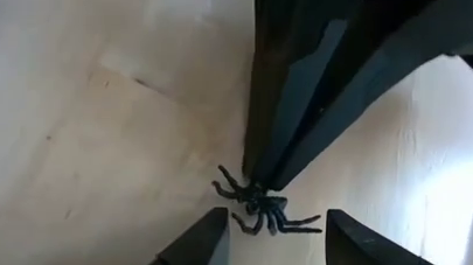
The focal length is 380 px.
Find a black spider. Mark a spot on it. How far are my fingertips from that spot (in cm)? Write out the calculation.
Where the fingertips would meet: pixel (285, 230), depth ≈ 10.9 cm
Black spider: pixel (265, 206), depth ≈ 11.5 cm
Ahead = object depth − fingertip depth = 11.5 − 10.9 = 0.6 cm
Right of the fingertips ≈ -0.5 cm
Down from the fingertips ≈ -0.6 cm
Distance = √(ahead² + right² + down²) = √(0.6² + (-0.5)² + (-0.6)²) = 1.0 cm
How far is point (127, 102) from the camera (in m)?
0.109
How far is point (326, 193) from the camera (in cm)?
13.3
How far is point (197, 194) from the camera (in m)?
0.110
